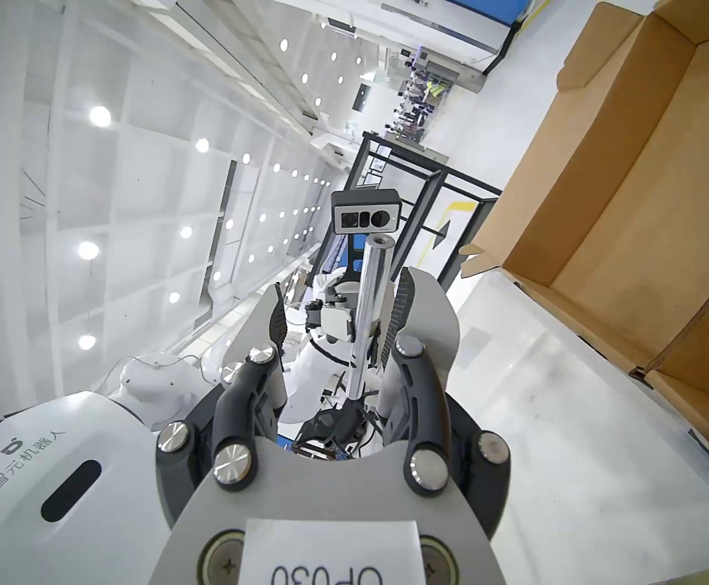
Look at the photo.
By what amount is the spot at <154, 208> deeper than the spot at <124, 153> in m?
Answer: 0.57 metres
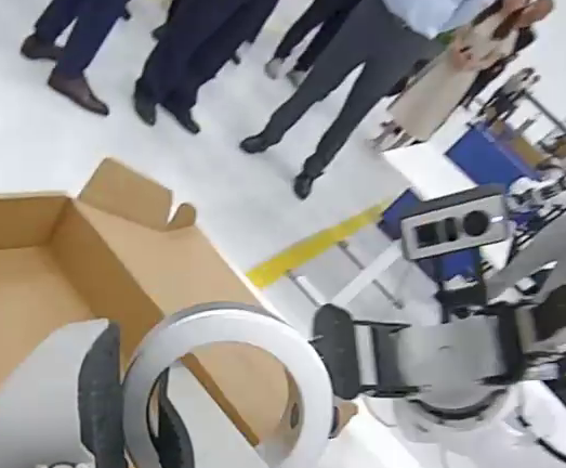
By what amount is the spot at <276, 98> deeper than the spot at <266, 129> in m?
Answer: 1.14 metres
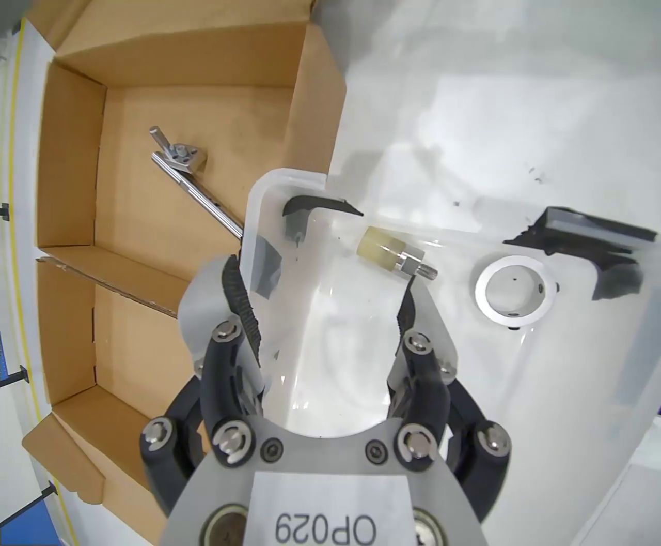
By what amount is the spot at <75, 260> deeper than the small yellowish stud @ <394, 254> in m?
Answer: 0.08 metres
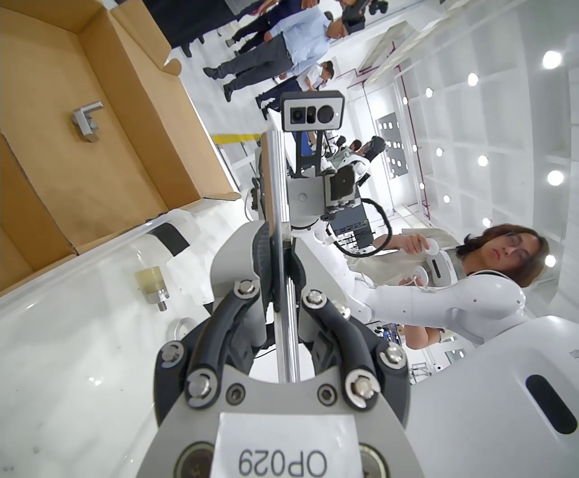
By what amount is the spot at <217, 77> deeper than the rod @ <272, 182> in m?
Answer: 2.22 metres
